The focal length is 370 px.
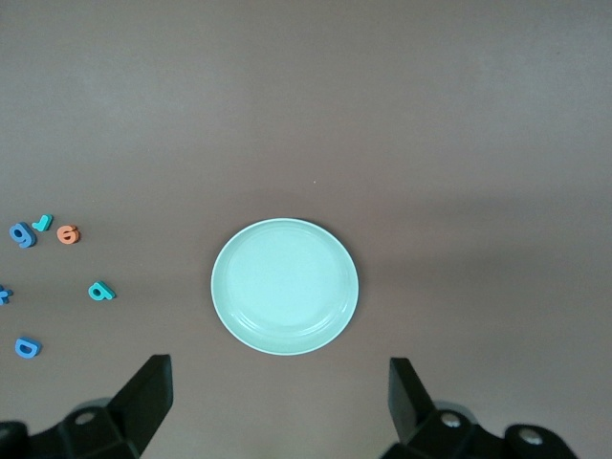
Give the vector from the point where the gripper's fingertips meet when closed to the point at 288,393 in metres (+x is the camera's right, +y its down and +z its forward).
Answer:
(-0.020, 0.190, 0.402)

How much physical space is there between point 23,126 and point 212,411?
48.5 cm

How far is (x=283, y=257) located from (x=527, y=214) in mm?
332

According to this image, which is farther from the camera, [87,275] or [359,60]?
[87,275]

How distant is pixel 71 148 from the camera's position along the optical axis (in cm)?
48.2

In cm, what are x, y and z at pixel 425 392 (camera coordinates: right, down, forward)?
(3.8, 5.3, 12.0)

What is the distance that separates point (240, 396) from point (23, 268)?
0.37 m

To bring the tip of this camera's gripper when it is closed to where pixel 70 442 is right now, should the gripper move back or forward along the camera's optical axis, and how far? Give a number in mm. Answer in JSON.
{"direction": "back", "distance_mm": 67}

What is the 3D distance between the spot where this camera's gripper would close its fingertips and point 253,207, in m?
0.35

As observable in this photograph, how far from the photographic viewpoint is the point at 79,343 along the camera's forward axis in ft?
1.82

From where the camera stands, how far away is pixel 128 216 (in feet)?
1.65

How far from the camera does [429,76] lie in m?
0.45

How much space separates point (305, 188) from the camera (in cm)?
48.9

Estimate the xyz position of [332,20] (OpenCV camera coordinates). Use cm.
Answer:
(2.9, -25.1, 43.9)

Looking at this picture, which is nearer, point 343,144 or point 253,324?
point 343,144

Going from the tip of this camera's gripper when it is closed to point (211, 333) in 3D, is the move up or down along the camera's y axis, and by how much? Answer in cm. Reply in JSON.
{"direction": "down", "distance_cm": 9.1}

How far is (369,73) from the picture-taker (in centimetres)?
45.2

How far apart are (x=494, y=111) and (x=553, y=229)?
180mm

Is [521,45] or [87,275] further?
[87,275]

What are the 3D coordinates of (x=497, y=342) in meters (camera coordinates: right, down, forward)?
(0.277, 0.164, 0.538)

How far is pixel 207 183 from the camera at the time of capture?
49.0 centimetres

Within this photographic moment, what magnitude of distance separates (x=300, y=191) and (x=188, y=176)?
0.15 metres

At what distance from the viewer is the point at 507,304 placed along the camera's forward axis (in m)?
0.52

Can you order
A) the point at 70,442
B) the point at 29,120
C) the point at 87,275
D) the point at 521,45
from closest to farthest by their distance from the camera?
1. the point at 70,442
2. the point at 521,45
3. the point at 29,120
4. the point at 87,275

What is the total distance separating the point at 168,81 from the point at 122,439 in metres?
0.45

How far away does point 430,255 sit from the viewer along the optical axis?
508 mm

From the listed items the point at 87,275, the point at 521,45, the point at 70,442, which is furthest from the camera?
the point at 87,275
